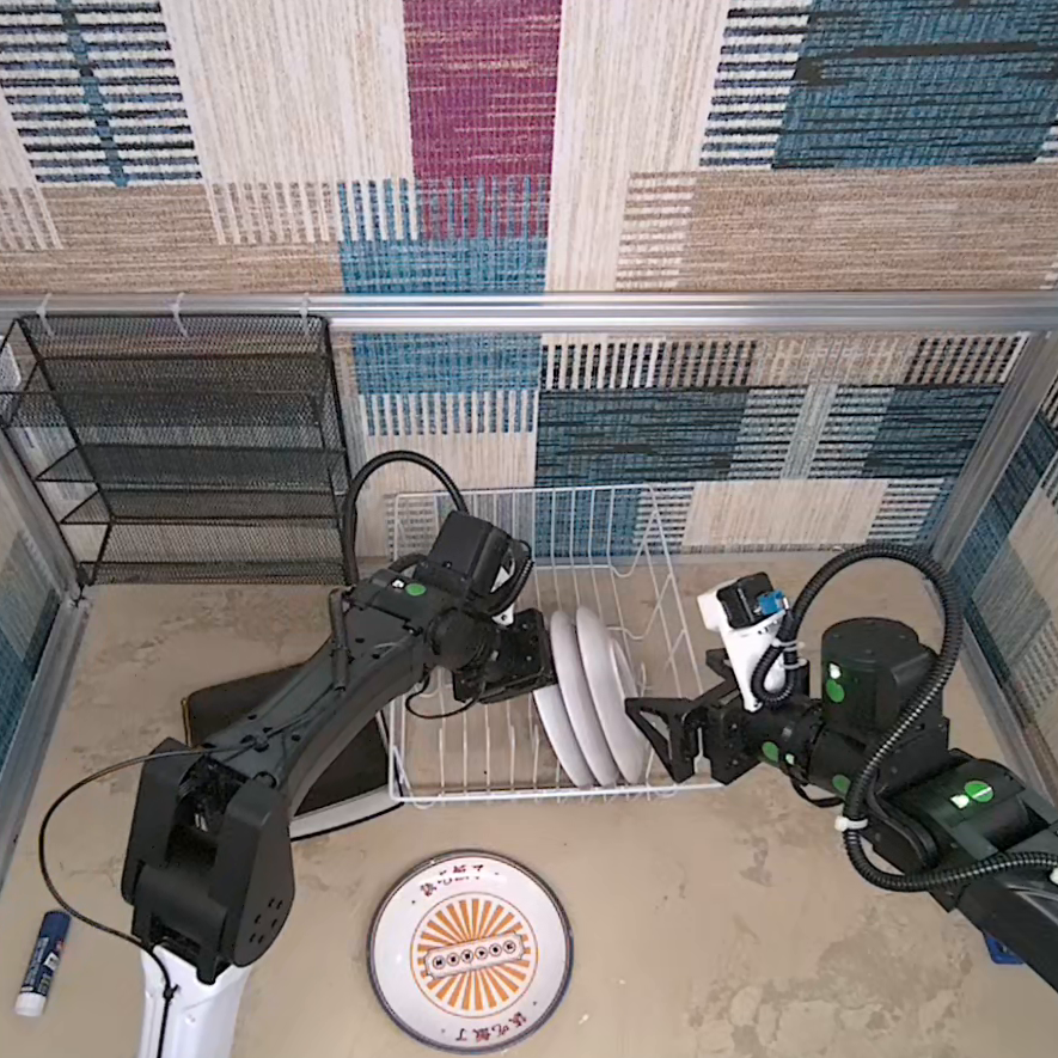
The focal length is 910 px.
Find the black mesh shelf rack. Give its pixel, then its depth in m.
(135, 432), 1.097 m
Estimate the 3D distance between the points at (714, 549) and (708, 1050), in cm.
67.7
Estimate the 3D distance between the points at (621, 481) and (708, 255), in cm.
30.9
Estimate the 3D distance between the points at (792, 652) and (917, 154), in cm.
56.1
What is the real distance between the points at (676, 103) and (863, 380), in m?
0.410
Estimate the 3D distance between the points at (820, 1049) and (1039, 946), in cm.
40.0
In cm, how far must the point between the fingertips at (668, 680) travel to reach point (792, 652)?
13.7
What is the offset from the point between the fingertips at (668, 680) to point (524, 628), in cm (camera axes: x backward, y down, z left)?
-7.5, -4.6, 11.6
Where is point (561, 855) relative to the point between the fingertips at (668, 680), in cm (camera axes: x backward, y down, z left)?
-20.1, 19.0, 7.0
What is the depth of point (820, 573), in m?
0.608
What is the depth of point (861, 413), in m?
1.104
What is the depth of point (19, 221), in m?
0.893
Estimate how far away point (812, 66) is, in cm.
79.6
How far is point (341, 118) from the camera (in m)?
0.825
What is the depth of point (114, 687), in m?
1.112
